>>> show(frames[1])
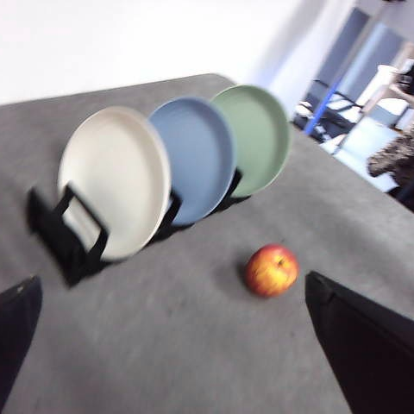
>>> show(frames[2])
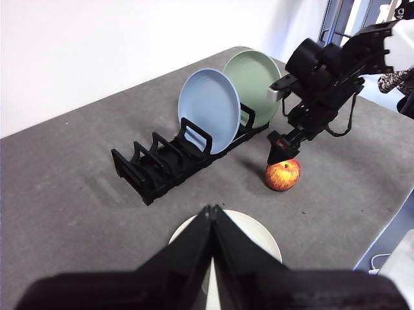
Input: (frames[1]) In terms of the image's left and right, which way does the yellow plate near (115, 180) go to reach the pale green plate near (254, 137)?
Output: Right.
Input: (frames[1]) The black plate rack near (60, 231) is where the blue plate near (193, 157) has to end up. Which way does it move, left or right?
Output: Left.
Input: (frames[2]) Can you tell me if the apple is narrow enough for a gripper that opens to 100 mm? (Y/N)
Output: Y.
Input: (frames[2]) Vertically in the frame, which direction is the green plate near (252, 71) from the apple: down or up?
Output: Up.
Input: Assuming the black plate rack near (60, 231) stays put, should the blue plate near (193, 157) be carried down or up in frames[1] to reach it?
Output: Down.
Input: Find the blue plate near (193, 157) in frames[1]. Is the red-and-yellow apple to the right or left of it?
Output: Right.
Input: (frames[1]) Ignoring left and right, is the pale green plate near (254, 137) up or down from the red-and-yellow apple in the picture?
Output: Up.
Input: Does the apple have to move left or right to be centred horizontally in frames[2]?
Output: Left.
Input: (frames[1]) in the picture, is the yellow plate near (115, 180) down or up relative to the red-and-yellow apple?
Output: Up.
